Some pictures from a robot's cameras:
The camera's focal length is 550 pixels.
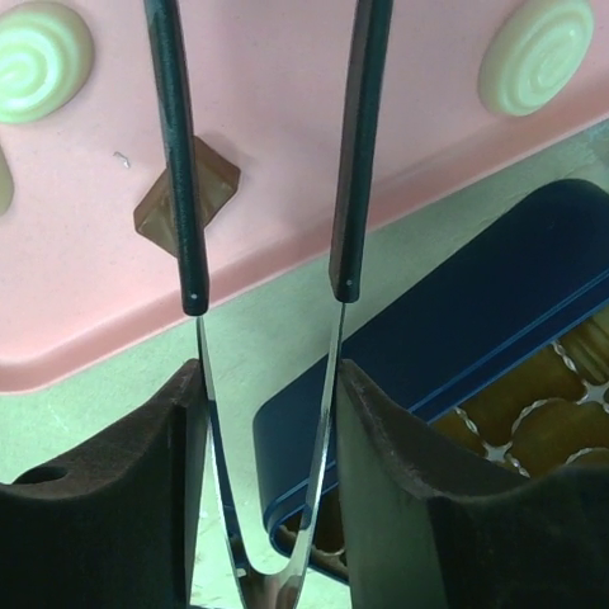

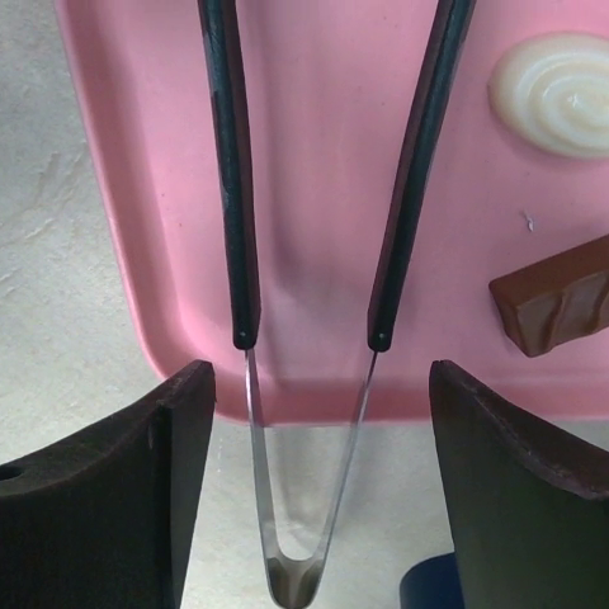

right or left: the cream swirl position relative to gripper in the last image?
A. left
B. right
B. right

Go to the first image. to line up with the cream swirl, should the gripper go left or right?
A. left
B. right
A. left

